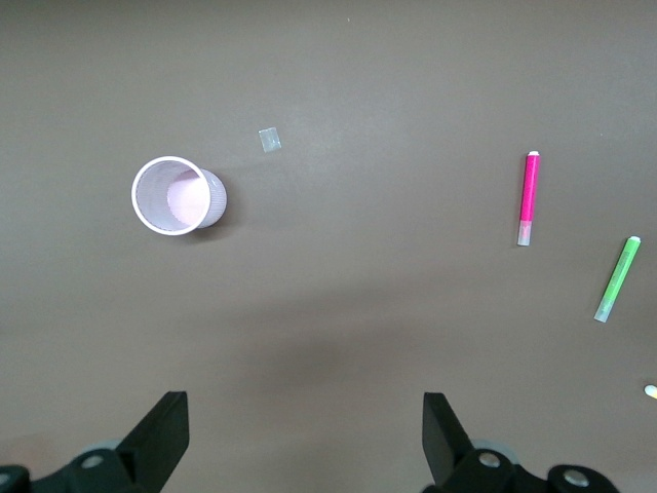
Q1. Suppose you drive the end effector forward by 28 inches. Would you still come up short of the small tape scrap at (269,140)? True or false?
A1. false

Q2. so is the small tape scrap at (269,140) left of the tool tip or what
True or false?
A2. true

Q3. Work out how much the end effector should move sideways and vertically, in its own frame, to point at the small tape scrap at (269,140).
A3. 2.9 inches left, 7.0 inches up

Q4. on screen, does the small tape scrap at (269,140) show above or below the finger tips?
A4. above

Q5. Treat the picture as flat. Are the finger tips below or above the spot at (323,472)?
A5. above

